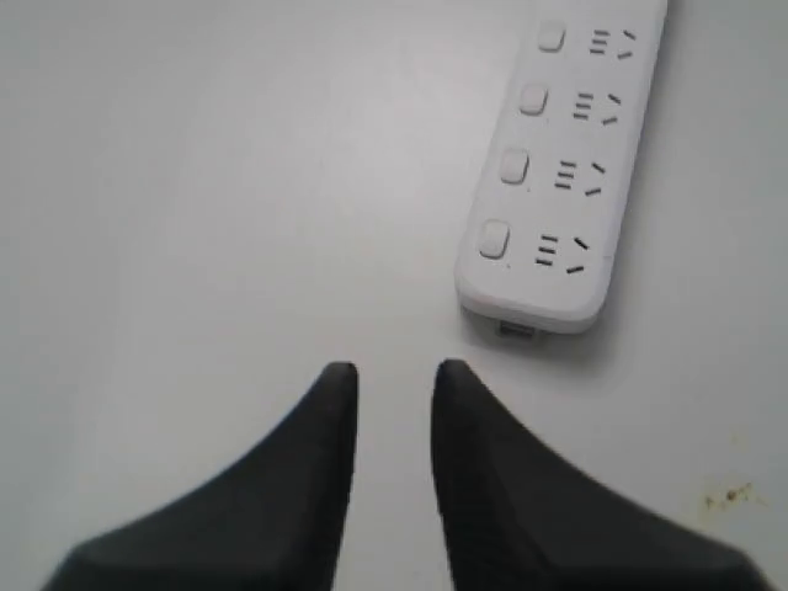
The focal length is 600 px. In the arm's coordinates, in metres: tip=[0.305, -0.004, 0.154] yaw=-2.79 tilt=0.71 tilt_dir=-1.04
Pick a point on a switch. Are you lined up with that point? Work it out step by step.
Switch: at (494, 239)
Where the gripper would land if lowered straight down: (452, 459)
Error right in the picture ≈ 0.025 m
Error up in the picture ≈ 0.100 m
Picture right, in the arm's axes = (cos(yaw), sin(yaw)) = (cos(-2.79), sin(-2.79)) = (-0.939, -0.344)
Picture up, in the arm's axes = (-sin(yaw), cos(yaw)) = (0.344, -0.939)
Move = error right × picture right + error up × picture up = 0.025 × (-0.939, -0.344) + 0.100 × (0.344, -0.939) = (0.011, -0.102) m
Goal = tip + move = (0.305, -0.004) + (0.011, -0.102) = (0.316, -0.106) m
Length of the move = √(0.011² + (-0.102)²) = 0.103 m
Lined up (within 0.02 m)? 0.103 ≥ 0.02, so no
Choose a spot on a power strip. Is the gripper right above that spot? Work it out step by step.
Power strip: at (537, 249)
Where the gripper would land if lowered straight down: (452, 459)
Error right in the picture ≈ 0.045 m
Error up in the picture ≈ 0.094 m
Picture right, in the arm's axes = (cos(yaw), sin(yaw)) = (cos(-2.79), sin(-2.79)) = (-0.939, -0.344)
Picture up, in the arm's axes = (-sin(yaw), cos(yaw)) = (0.344, -0.939)
Move = error right × picture right + error up × picture up = 0.045 × (-0.939, -0.344) + 0.094 × (0.344, -0.939) = (-0.010, -0.104) m
Goal = tip + move = (0.305, -0.004) + (-0.010, -0.104) = (0.295, -0.108) m
Length of the move = √((-0.010)² + (-0.104)²) = 0.104 m
Lined up (within 0.02 m)? 0.104 ≥ 0.02, so no
